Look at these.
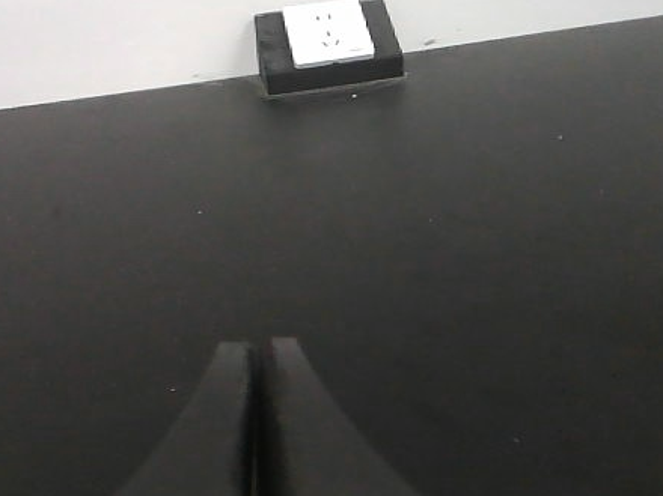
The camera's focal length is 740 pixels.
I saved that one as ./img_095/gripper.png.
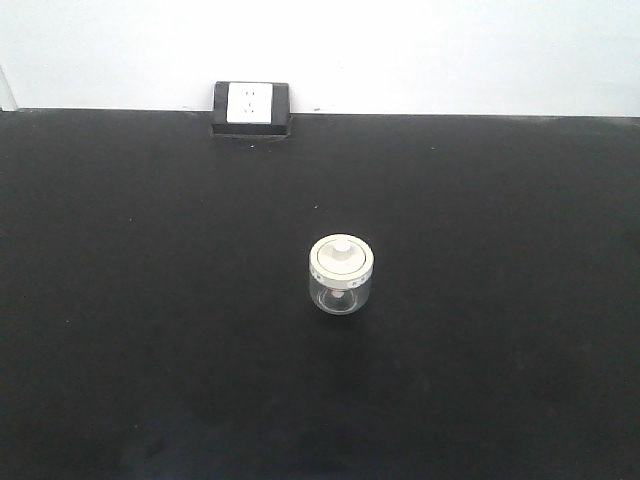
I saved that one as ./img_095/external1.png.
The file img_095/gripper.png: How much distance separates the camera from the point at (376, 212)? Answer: 52.5 cm.
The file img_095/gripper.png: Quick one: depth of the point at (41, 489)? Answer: About 30.8 cm from the camera.
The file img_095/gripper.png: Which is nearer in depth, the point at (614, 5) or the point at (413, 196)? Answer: The point at (413, 196) is the nearer one.
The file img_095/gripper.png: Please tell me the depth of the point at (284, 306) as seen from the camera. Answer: Roughly 42.8 cm.
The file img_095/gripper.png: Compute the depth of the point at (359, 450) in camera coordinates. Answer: It's about 8.7 cm away.
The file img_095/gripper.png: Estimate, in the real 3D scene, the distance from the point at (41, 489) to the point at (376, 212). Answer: 29.3 cm
